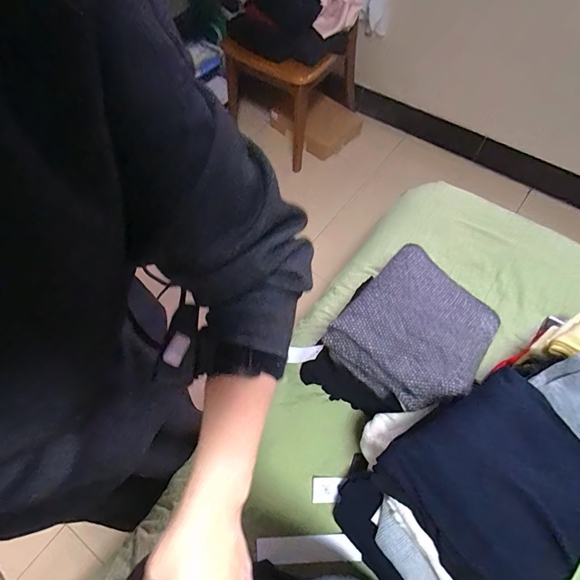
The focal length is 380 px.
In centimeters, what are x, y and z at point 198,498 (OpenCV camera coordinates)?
(-7.0, 15.9, 27.1)

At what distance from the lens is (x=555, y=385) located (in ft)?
1.950

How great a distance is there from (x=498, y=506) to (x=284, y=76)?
4.474 feet

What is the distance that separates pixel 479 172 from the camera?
1645mm

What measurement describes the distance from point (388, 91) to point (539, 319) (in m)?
1.222

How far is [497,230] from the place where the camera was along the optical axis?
100.4cm

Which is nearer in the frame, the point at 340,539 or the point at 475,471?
the point at 475,471

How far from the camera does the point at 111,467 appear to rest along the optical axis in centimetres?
46.5

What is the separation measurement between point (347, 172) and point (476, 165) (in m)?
0.500

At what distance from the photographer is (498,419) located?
529mm

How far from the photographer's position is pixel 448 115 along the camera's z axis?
1621mm

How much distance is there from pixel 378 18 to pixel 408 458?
1584 millimetres

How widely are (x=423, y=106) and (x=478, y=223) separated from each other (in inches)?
34.18

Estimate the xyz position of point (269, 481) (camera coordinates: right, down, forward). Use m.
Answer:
(-0.041, 0.373, 0.703)

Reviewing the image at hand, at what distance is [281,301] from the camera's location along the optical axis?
0.304m

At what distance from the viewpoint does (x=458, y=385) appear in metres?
0.621

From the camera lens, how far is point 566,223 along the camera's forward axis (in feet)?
5.198

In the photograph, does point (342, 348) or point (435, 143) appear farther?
point (435, 143)

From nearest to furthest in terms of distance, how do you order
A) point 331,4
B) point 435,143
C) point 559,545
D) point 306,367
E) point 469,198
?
point 559,545
point 306,367
point 469,198
point 331,4
point 435,143

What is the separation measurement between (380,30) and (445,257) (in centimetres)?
108.8

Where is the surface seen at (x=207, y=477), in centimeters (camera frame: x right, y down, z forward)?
(-6.3, 14.3, 27.4)

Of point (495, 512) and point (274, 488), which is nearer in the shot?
point (495, 512)

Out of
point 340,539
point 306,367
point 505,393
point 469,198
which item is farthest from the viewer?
point 469,198
